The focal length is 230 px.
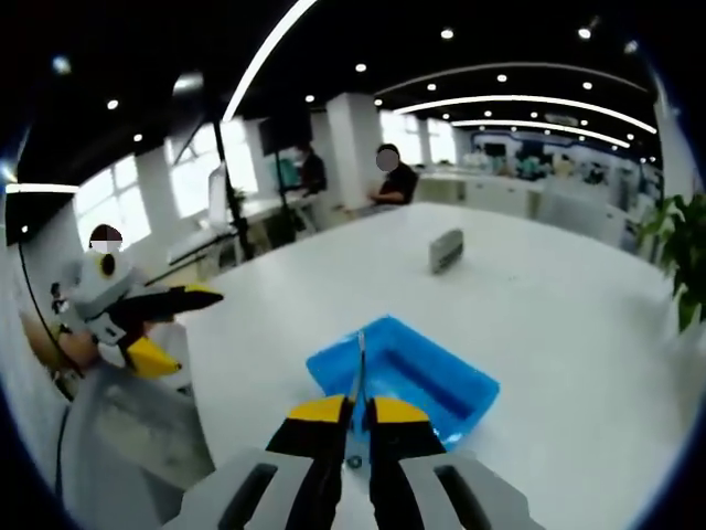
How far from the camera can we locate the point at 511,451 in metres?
0.15

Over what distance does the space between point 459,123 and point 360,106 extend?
11.221 ft

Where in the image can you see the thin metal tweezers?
[360,370]

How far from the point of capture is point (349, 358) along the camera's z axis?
271 millimetres

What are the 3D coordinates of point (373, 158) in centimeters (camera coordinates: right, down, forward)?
(29.2, -208.5, 355.4)

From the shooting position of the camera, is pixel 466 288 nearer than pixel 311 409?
No

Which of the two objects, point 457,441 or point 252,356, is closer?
point 457,441

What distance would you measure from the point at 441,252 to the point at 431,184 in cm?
326.0

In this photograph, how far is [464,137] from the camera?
4864 millimetres

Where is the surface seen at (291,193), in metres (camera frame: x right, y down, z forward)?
(-0.651, -0.893, 2.189)

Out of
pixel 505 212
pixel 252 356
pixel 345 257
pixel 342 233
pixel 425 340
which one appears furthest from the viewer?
pixel 505 212

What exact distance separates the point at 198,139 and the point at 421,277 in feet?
13.68

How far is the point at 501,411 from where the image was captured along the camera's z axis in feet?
0.63

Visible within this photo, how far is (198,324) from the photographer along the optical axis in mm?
428

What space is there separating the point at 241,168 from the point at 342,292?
4.07 metres

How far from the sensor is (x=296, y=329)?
1.247 feet

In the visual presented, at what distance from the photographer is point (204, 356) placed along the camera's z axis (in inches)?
13.21

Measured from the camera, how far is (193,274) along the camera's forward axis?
2.89 m
